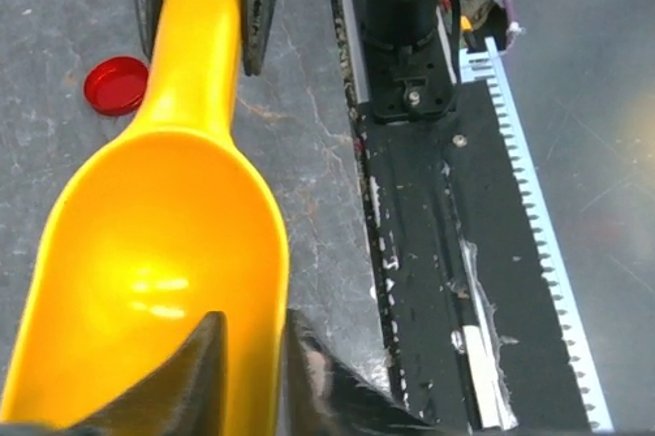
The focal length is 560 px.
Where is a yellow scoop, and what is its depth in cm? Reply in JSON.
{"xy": [164, 251], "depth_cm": 14.7}
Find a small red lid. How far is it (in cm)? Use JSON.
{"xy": [115, 85], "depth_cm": 53.6}
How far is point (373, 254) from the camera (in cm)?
43.7
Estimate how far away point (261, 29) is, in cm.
15.8
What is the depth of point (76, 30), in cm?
58.7
